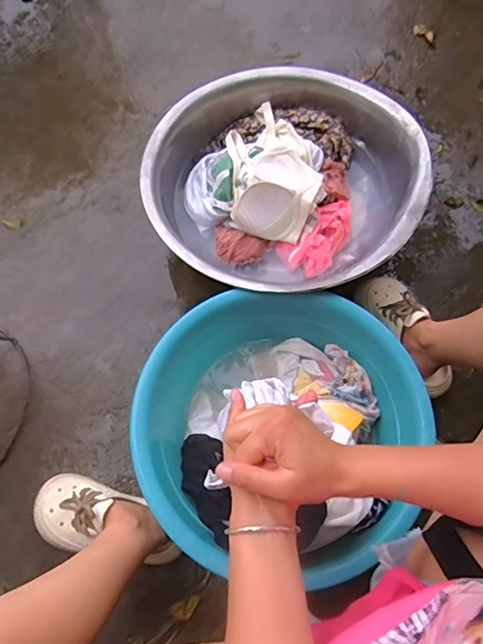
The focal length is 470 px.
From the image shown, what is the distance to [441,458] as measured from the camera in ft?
1.292

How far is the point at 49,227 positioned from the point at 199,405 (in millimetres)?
521

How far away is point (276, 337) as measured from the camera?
84.0cm

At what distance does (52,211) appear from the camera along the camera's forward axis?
3.349 feet

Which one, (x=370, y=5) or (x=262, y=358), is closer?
(x=262, y=358)

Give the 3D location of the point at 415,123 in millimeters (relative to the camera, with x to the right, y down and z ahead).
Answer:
(324, -370, 872)

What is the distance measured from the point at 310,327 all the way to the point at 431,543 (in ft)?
1.368

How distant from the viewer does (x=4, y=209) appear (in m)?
1.027

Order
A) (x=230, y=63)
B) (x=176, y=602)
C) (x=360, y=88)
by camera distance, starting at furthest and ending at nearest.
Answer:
(x=230, y=63), (x=360, y=88), (x=176, y=602)

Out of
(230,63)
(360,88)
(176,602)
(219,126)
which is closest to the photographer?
(176,602)

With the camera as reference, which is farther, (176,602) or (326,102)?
(326,102)

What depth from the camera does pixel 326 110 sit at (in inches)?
39.62

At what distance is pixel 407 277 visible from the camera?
3.155ft

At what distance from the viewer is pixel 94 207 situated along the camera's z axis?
1.022 m

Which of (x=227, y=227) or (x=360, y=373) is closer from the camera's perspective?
(x=360, y=373)

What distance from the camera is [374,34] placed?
1.133 metres

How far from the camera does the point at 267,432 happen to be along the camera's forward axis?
0.382 metres

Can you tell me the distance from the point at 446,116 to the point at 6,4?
1.140 m

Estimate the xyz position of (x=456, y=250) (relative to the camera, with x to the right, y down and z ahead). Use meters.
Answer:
(0.448, -0.148, 0.972)

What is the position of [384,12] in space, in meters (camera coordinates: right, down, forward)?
(0.352, -0.759, 1.146)

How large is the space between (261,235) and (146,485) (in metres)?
0.503

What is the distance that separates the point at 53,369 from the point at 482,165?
3.276 ft

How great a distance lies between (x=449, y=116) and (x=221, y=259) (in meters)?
0.651
